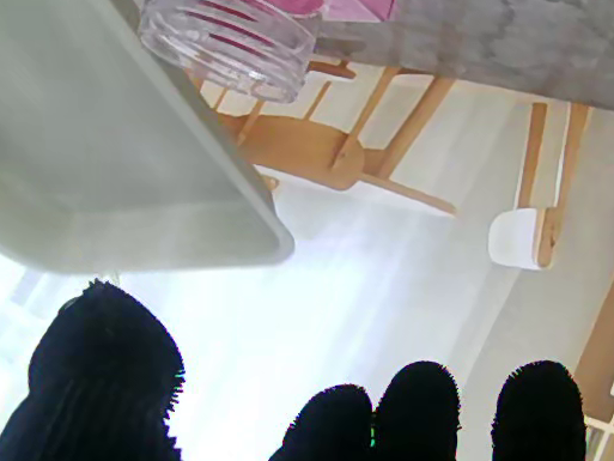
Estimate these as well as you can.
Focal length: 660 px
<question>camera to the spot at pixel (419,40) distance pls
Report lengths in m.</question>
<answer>About 0.499m</answer>
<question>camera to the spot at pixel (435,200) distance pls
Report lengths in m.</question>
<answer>About 0.512m</answer>
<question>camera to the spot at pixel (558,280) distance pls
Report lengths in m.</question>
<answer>About 0.444m</answer>
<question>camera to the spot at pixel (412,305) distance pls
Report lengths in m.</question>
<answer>About 0.483m</answer>
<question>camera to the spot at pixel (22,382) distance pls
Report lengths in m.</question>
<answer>About 0.639m</answer>
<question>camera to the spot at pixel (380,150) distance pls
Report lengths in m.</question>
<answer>About 0.558m</answer>
